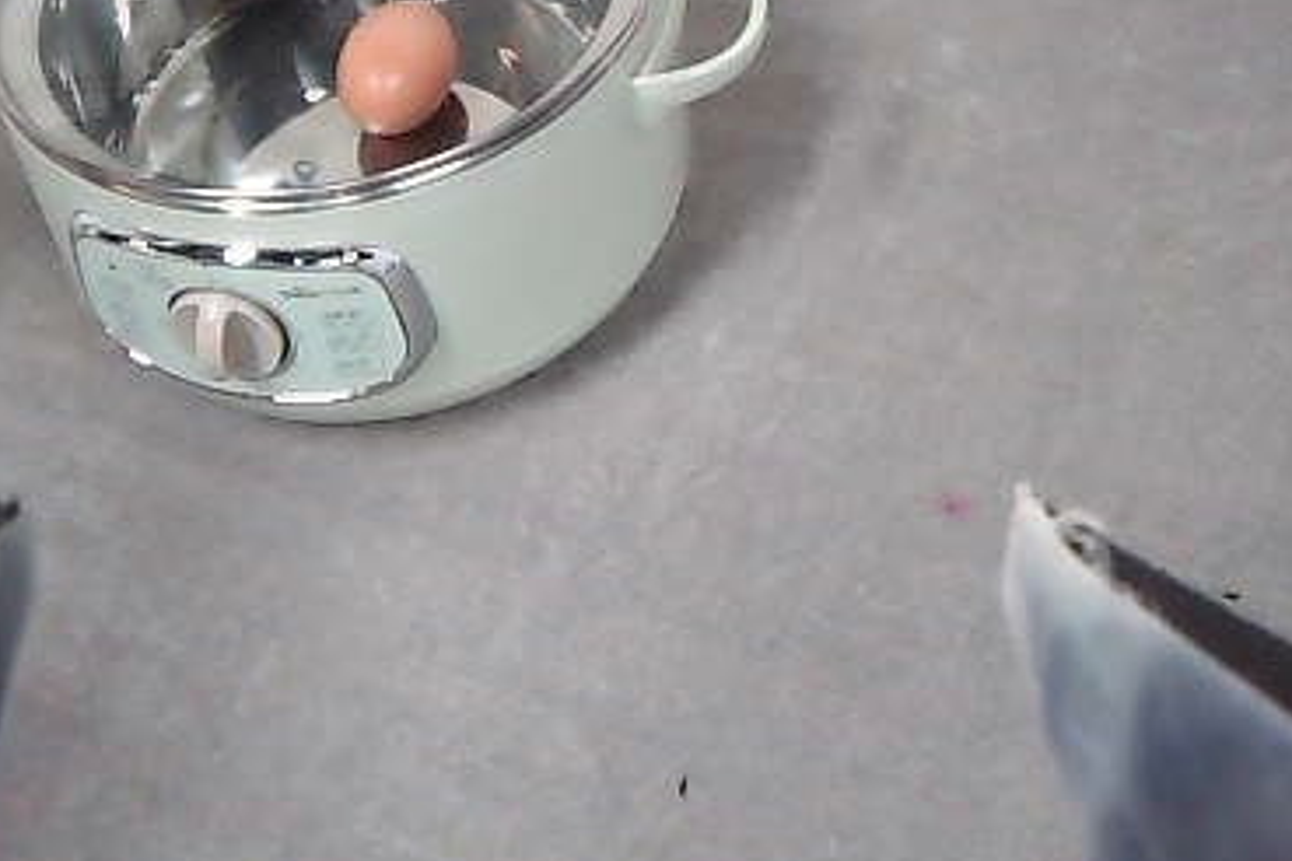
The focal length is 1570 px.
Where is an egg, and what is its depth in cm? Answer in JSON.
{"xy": [400, 50], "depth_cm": 58.3}
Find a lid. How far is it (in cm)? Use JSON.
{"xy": [166, 64], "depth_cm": 61.9}
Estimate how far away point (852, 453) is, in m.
0.55
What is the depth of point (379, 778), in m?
0.49
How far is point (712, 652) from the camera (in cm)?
51.0
